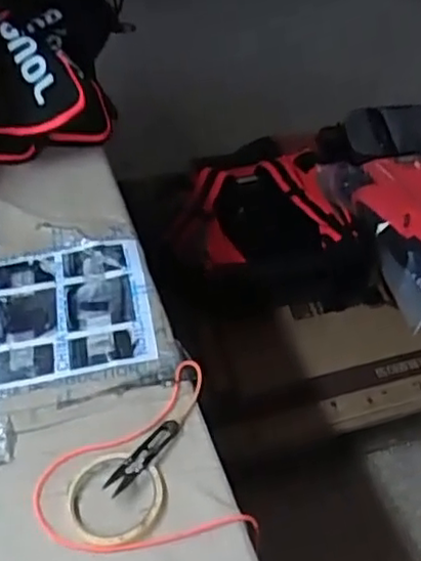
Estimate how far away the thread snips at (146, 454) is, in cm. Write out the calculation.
Endpoints: (104, 489), (174, 420)
Physical size ≈ 9.9 cm
Size in pixels = √((174 − 104)² + (489 − 420)²) = 98 px
Focal length ≈ 660 px
Depth = focal length × physical size ÷ size in pixels = 660 × 9.9 ÷ 98 = 66.7 cm
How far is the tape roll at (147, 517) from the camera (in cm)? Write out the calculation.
Endpoints: (67, 498), (167, 498)
Physical size ≈ 9.6 cm
Size in pixels = 167 − 67 = 100 px
Depth = focal length × physical size ÷ size in pixels = 660 × 9.6 ÷ 100 = 63.4 cm
